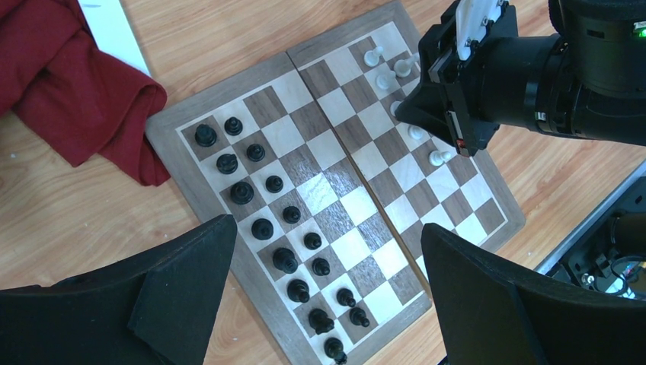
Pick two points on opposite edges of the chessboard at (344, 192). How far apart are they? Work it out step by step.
Actual size ≈ 28.6 cm
Edges: (268, 59), (417, 317)
Apparent size = √((417 − 268)² + (317 − 59)²) = 298 px
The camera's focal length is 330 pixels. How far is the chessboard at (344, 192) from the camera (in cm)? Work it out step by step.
Distance from the camera = focal length × actual size ÷ apparent size = 330 × 28.6 ÷ 298 = 31.7 cm
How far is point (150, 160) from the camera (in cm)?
28.0
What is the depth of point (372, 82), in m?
0.33
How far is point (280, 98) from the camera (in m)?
0.30
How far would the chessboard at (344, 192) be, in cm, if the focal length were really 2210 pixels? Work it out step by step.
Distance from the camera = focal length × actual size ÷ apparent size = 2210 × 28.6 ÷ 298 = 212.1 cm
